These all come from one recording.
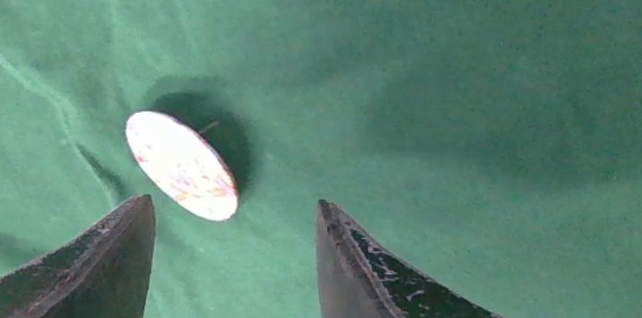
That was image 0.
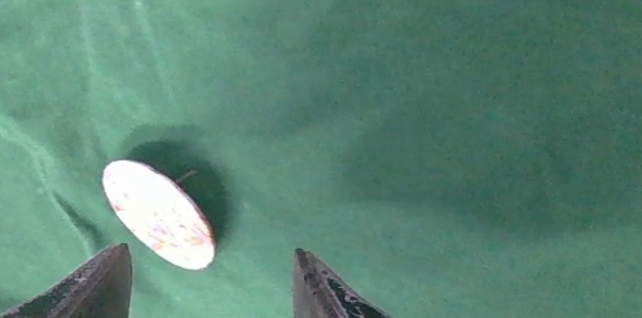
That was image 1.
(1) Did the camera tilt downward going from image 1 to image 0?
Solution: yes
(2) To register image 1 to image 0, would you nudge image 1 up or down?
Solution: up
